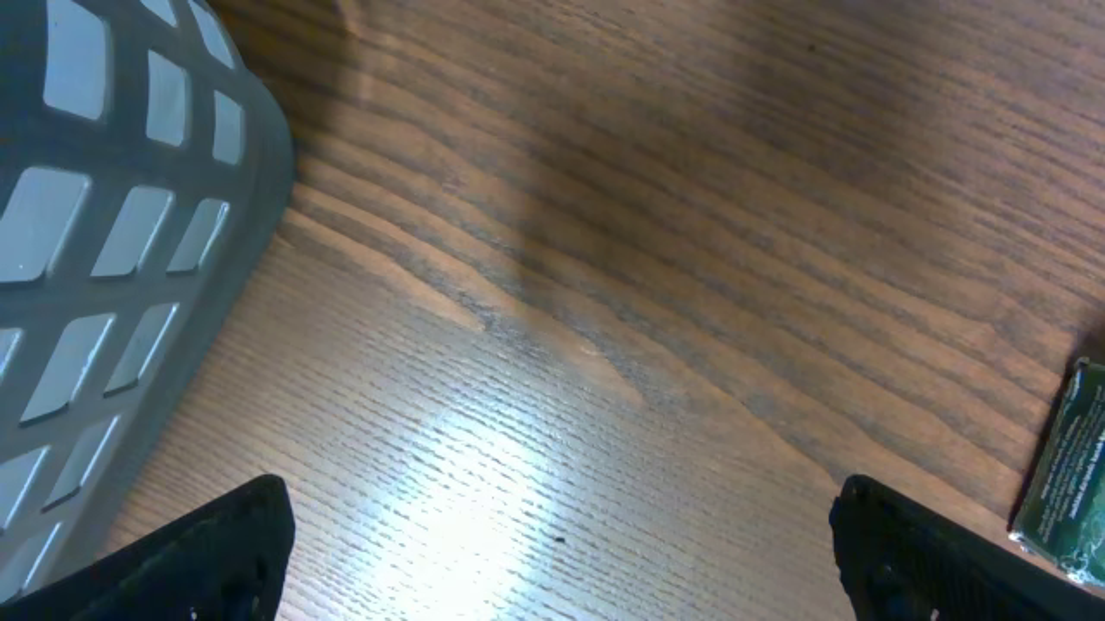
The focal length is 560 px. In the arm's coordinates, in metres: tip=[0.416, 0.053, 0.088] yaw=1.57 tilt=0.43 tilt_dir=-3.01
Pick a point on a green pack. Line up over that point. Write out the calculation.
Green pack: at (1060, 516)
Going straight down, the gripper lands at: (573, 401)
Offset right in the picture ≈ 0.151 m
Offset up in the picture ≈ -0.030 m
Picture right, in the arm's axes = (cos(yaw), sin(yaw)) = (cos(1.57), sin(1.57)) = (0.001, 1.000)
Picture up, in the arm's axes = (-sin(yaw), cos(yaw)) = (-1.000, 0.001)
Move = offset right · picture right + offset up · picture up = 0.151 · (0.001, 1.000) + (-0.030) · (-1.000, 0.001) = (0.030, 0.151) m
Target = tip + move = (0.416, 0.053) + (0.030, 0.151) = (0.446, 0.204) m
Length of the move = √(0.030² + 0.151²) = 0.154 m
Already lined up (within 0.02 m)? 0.154 ≥ 0.02, so no
